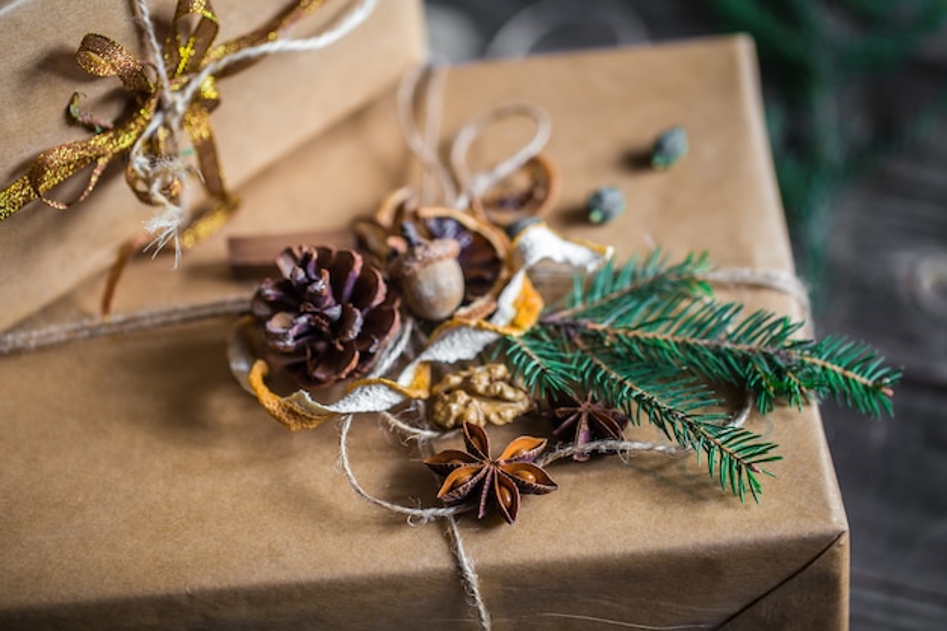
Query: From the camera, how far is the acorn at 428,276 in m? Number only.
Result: 0.388
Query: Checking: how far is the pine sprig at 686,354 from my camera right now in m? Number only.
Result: 0.390
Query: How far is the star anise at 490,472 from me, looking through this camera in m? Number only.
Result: 0.370
